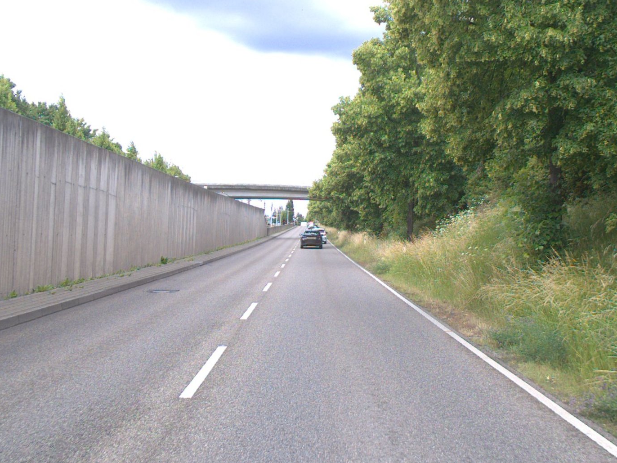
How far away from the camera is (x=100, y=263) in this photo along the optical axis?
64.3ft

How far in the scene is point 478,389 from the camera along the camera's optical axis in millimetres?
7215

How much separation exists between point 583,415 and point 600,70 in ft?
24.5

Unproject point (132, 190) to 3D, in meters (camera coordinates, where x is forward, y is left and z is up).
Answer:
(22.85, 5.50, 1.21)

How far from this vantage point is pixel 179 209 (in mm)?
31056

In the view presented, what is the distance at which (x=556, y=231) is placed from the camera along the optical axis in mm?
13061

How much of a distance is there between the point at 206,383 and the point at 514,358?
13.0 ft

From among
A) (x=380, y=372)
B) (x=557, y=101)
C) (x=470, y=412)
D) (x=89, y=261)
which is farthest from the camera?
(x=89, y=261)

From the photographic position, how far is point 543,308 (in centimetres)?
914

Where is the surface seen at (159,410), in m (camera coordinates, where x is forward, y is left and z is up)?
(6.30, 1.28, -1.47)

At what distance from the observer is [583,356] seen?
7.95 metres

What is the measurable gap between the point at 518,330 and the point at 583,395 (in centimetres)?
298

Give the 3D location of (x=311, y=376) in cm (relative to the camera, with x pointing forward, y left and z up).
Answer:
(781, -3, -149)

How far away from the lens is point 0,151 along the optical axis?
519 inches

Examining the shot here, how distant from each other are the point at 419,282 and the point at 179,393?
14532 mm

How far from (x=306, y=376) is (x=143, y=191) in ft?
58.1

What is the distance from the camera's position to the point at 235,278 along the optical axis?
23638mm

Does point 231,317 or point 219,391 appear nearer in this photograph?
point 219,391

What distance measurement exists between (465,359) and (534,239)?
5436 millimetres

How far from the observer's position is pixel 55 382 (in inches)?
295

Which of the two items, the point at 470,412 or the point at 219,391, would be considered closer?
the point at 470,412

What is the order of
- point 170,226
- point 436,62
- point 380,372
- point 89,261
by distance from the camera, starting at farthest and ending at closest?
point 170,226, point 89,261, point 436,62, point 380,372

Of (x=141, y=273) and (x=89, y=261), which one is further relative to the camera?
(x=141, y=273)
